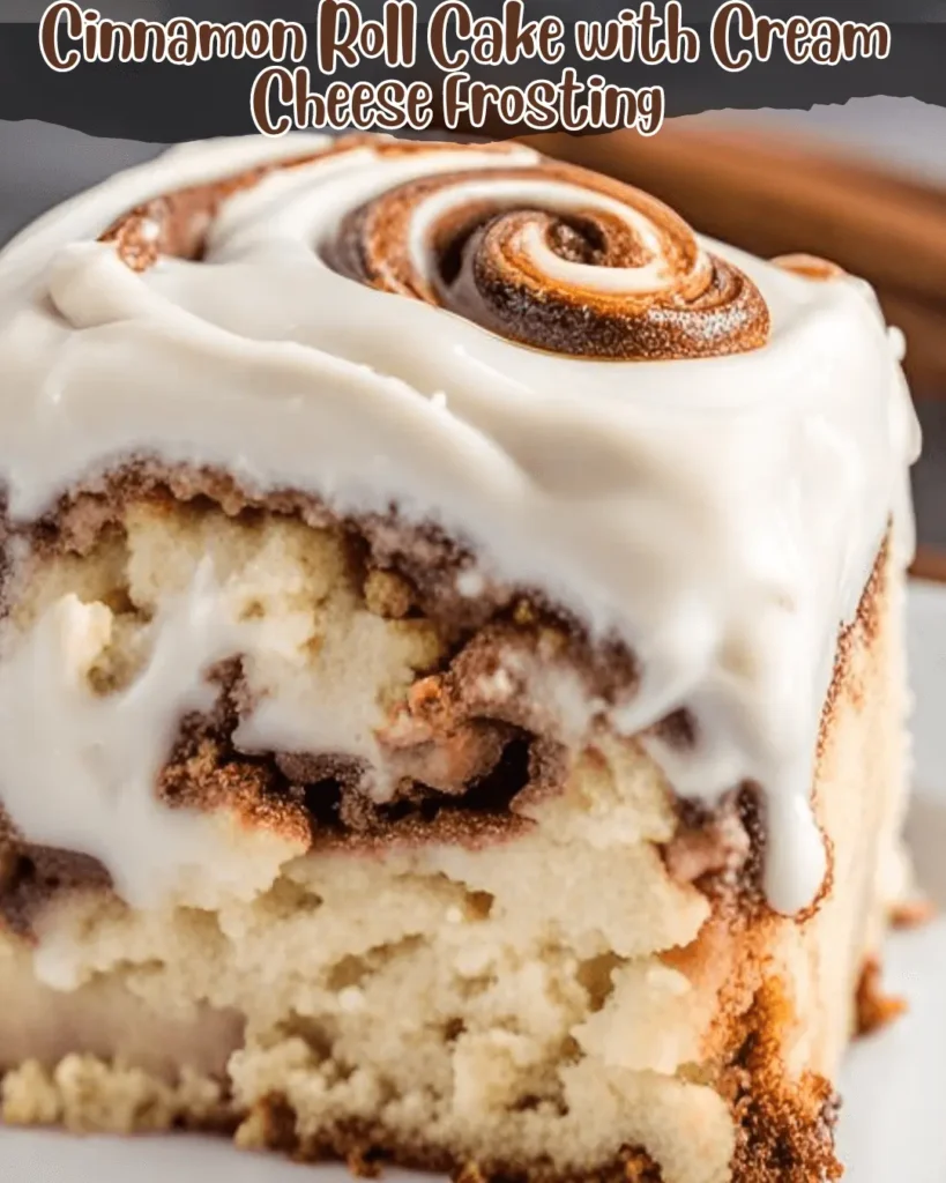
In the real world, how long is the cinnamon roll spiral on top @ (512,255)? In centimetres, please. 5.3 centimeters
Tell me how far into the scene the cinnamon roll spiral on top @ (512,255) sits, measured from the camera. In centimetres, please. 19.9 centimeters
